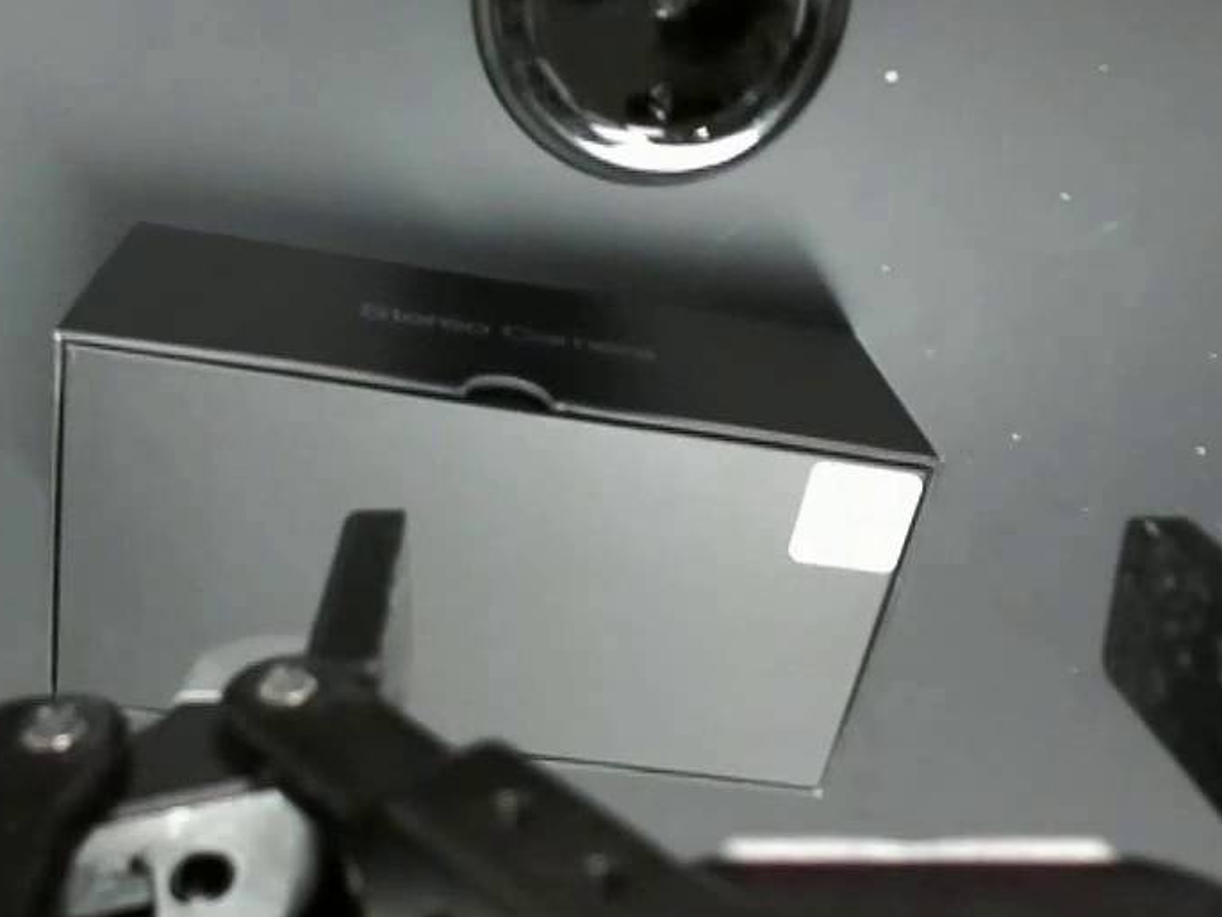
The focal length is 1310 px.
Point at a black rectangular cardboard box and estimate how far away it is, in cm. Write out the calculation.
Position in the image: (655, 462)
Edges: (58, 454), (895, 574)
Span in the image = √((895 - 58)² + (574 - 454)²) = 846 px
Real span ≈ 19.4 cm
Depth = focal length × real span / span in the image = 1310 × 19.4 / 846 = 30.0 cm
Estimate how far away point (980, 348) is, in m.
0.368
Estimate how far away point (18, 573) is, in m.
0.392
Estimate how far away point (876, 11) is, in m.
0.327
